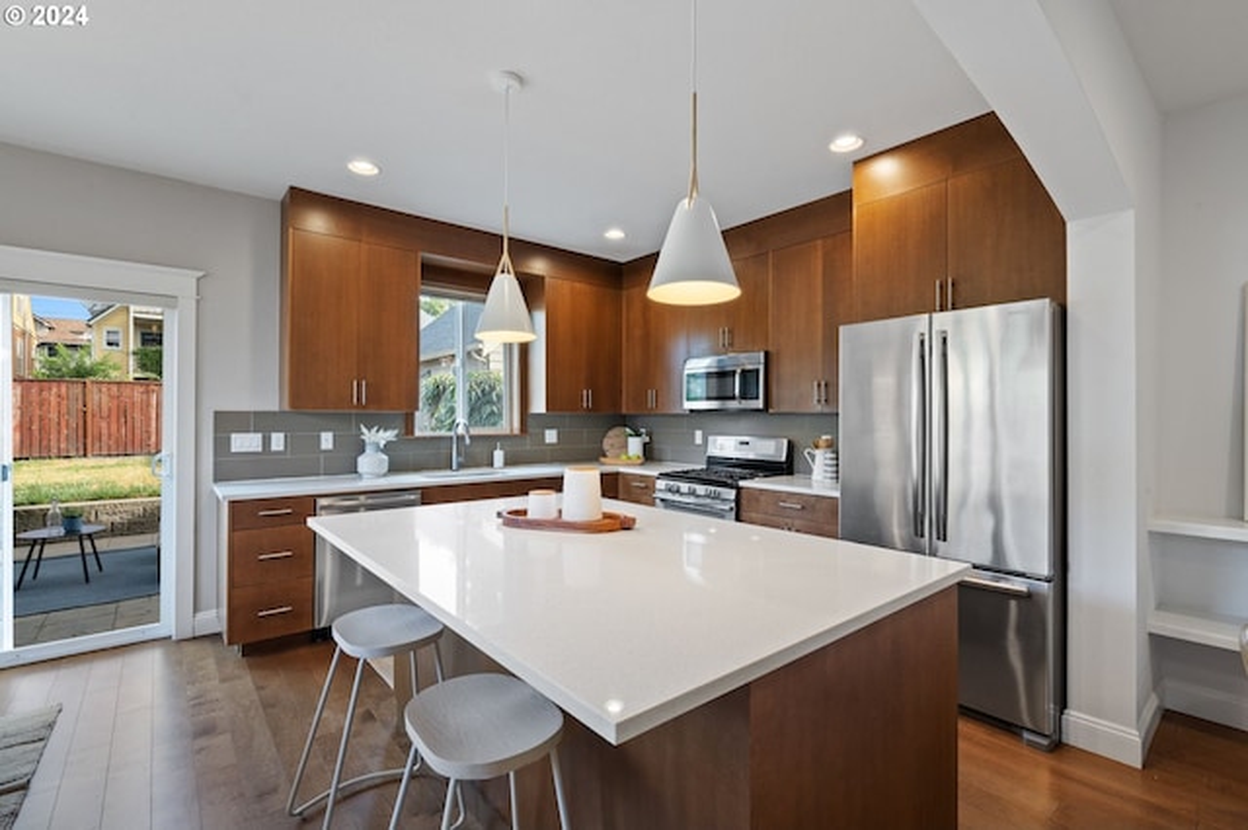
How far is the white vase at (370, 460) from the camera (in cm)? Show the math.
Opposite edges: (372, 441), (372, 478)
Actual size: about 23.3 cm
Size in pixels = 478 - 441 = 37 px
Focal length: about 590 px
Depth = focal length * actual size / size in pixels = 590 * 23.3 / 37 = 371.5 cm
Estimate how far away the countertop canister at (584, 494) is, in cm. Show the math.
Opposite edges: (581, 466), (581, 522)
Actual size: about 19.5 cm
Size in pixels = 522 - 466 = 56 px
Depth = focal length * actual size / size in pixels = 590 * 19.5 / 56 = 205.4 cm
